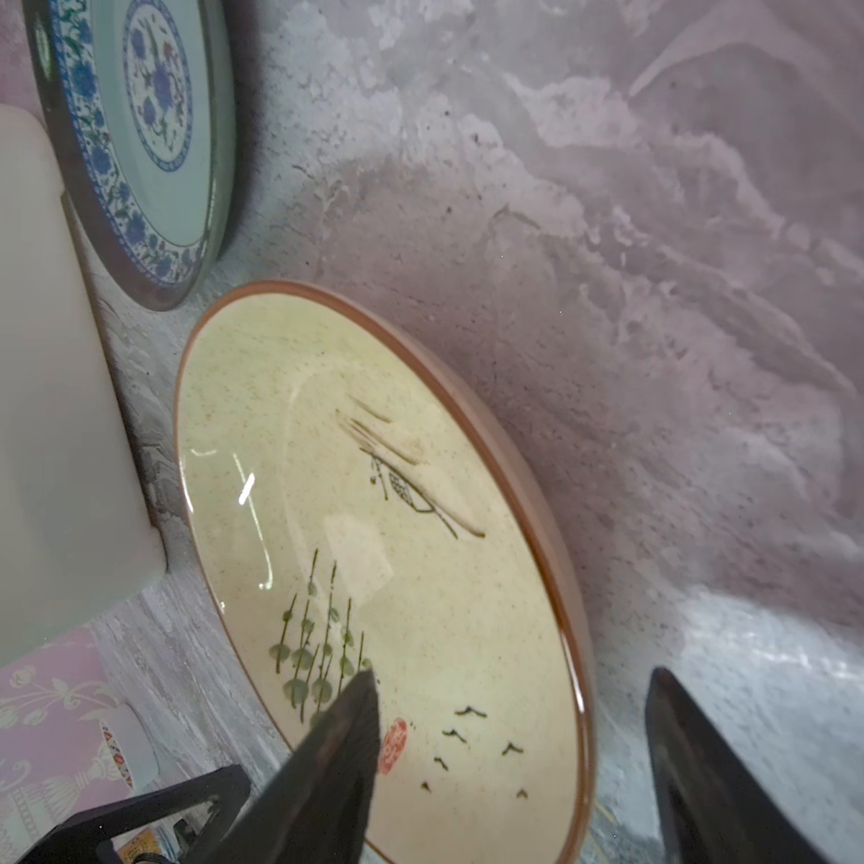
> Give me the fingertip distance to the small teal patterned plate near (133, 64).
Close to 26.2 centimeters.
> What forward distance along the gripper's axis separates the fingertips from the cream brown-rimmed plate near (383, 553)?
7.1 centimeters from the fingertips.
> How far laterally do the gripper fingers have to travel to be aligned with the cream brown-rimmed plate near (383, 553)?
Around 4.4 centimeters to the left.
